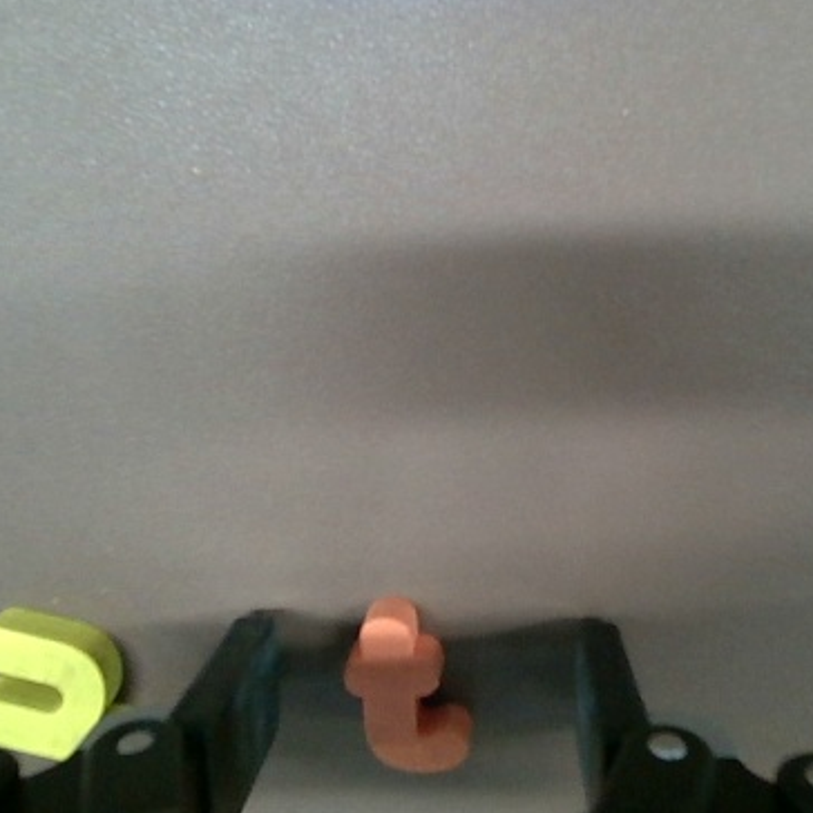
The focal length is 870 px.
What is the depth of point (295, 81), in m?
0.138
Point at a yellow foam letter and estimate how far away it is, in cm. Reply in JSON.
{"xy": [45, 677], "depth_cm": 15.0}
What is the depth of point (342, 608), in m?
0.155
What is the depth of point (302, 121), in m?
0.139
